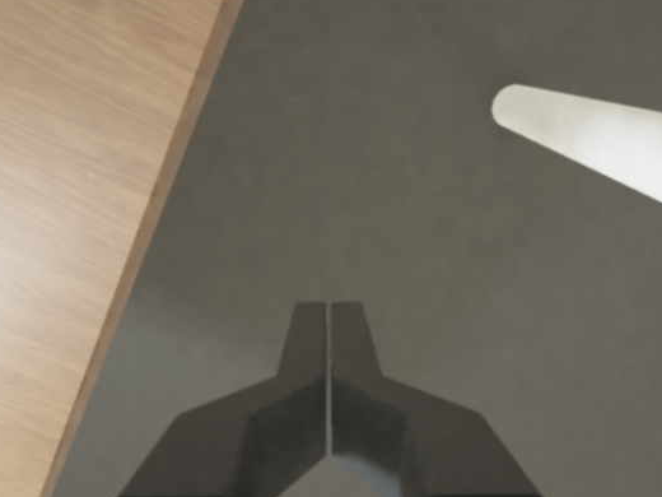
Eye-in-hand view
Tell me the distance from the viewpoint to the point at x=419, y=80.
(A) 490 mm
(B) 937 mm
(B) 937 mm
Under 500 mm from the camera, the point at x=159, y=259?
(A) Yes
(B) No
(B) No
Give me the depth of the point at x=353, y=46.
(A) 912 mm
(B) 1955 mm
(A) 912 mm
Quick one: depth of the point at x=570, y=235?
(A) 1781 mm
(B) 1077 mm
(B) 1077 mm
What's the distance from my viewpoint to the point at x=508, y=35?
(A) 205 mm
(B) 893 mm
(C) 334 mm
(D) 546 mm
(B) 893 mm
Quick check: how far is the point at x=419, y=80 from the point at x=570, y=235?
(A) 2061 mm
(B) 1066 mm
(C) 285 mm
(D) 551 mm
(D) 551 mm
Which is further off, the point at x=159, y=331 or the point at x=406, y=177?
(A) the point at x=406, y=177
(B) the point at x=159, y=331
(B) the point at x=159, y=331
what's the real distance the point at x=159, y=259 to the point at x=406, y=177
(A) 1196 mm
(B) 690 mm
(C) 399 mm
(B) 690 mm
